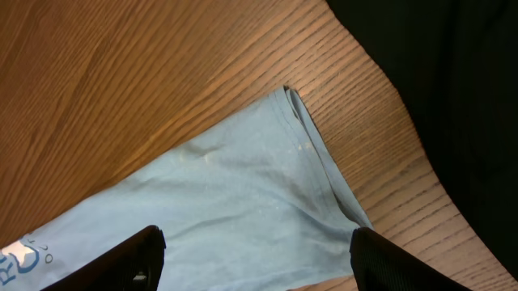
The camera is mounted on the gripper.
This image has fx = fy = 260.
(1) Suppose the right side of the image were blacked out. Would the part of the black garment seen at (439, 43) be hidden?
Solution: yes
(2) Moving the black garment seen at (439, 43) away from the photo's centre by pushing: which side is the pusher on, right or left?
Solution: left
